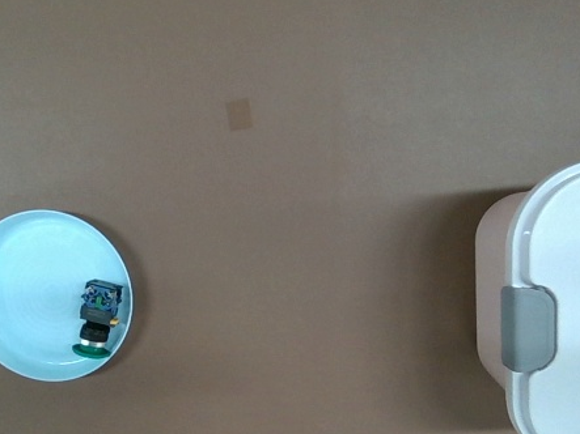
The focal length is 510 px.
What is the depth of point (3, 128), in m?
0.528
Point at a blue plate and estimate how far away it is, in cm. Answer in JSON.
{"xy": [9, 303], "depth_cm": 55.4}
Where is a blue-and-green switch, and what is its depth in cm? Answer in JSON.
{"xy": [101, 314], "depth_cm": 52.2}
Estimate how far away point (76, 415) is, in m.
0.572
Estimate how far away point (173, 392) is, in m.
0.560
